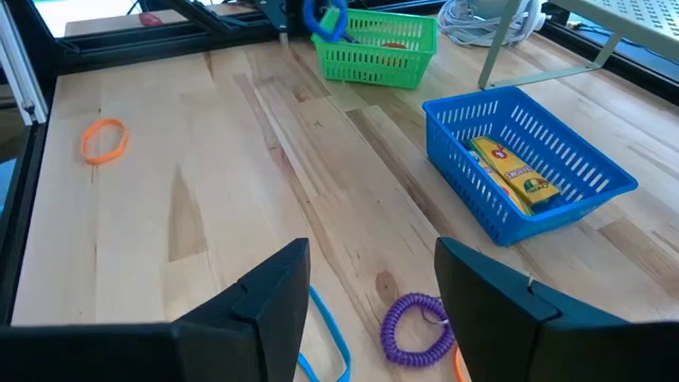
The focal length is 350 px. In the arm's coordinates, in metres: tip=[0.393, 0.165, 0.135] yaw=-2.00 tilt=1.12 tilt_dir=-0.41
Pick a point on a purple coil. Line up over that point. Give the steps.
Purple coil: at (408, 359)
Where the gripper would land: (371, 379)
Offset right in the picture ≈ 0.024 m
Offset up in the picture ≈ 0.010 m
Picture right, in the arm's axes = (cos(yaw), sin(yaw)) = (cos(-2.00), sin(-2.00)) = (-0.416, -0.909)
Picture up, in the arm's axes = (-sin(yaw), cos(yaw)) = (0.909, -0.416)
Move = offset right * picture right + offset up * picture up = 0.024 * (-0.416, -0.909) + 0.010 * (0.909, -0.416) = (-0.001, -0.026) m
Target = tip + move = (0.393, 0.165) + (-0.001, -0.026) = (0.392, 0.139) m
Distance to move = sqrt((-0.001)^2 + (-0.026)^2) = 0.026 m
Lined up already (within 0.02 m)? 0.026 >= 0.02, so no
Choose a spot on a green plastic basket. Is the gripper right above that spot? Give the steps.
Green plastic basket: at (368, 63)
Where the gripper would land: (371, 379)
Offset right in the picture ≈ 0.011 m
Offset up in the picture ≈ 0.350 m
Picture right, in the arm's axes = (cos(yaw), sin(yaw)) = (cos(-2.00), sin(-2.00)) = (-0.416, -0.909)
Picture up, in the arm's axes = (-sin(yaw), cos(yaw)) = (0.909, -0.416)
Move = offset right * picture right + offset up * picture up = 0.011 * (-0.416, -0.909) + 0.350 * (0.909, -0.416) = (0.314, -0.156) m
Target = tip + move = (0.393, 0.165) + (0.314, -0.156) = (0.707, 0.009) m
Distance to move = sqrt(0.314^2 + (-0.156)^2) = 0.351 m
Lined up (within 0.02 m)? 0.351 >= 0.02, so no
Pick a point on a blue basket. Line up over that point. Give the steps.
Blue basket: at (499, 113)
Where the gripper would land: (371, 379)
Offset right in the picture ≈ 0.146 m
Offset up in the picture ≈ 0.248 m
Picture right, in the arm's axes = (cos(yaw), sin(yaw)) = (cos(-2.00), sin(-2.00)) = (-0.416, -0.909)
Picture up, in the arm's axes = (-sin(yaw), cos(yaw)) = (0.909, -0.416)
Move = offset right * picture right + offset up * picture up = 0.146 * (-0.416, -0.909) + 0.248 * (0.909, -0.416) = (0.165, -0.236) m
Target = tip + move = (0.393, 0.165) + (0.165, -0.236) = (0.558, -0.071) m
Distance to move = sqrt(0.165^2 + (-0.236)^2) = 0.288 m
Lined up already (within 0.02 m)? 0.288 >= 0.02, so no
